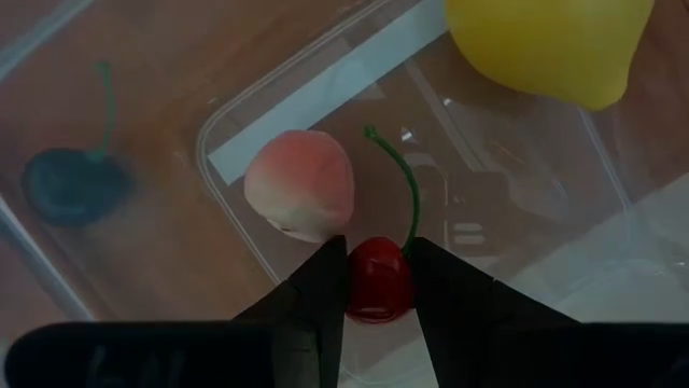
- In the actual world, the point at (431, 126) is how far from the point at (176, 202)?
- 8.9 cm
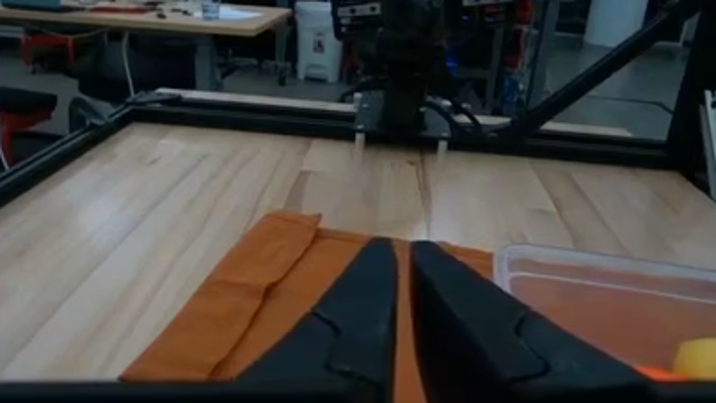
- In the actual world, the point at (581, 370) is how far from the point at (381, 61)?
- 67.4 cm
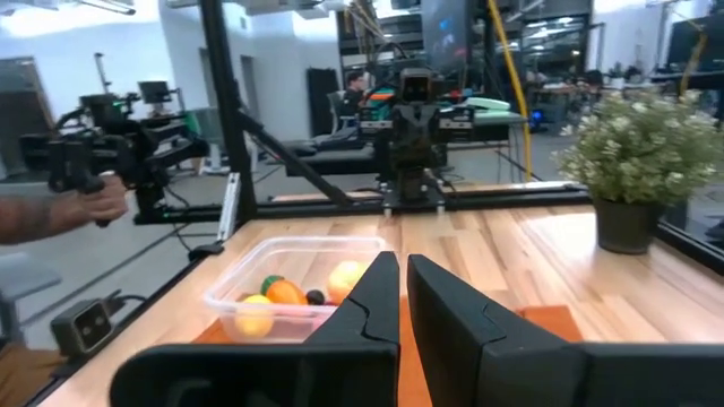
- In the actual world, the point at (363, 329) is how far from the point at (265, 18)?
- 545.0 cm
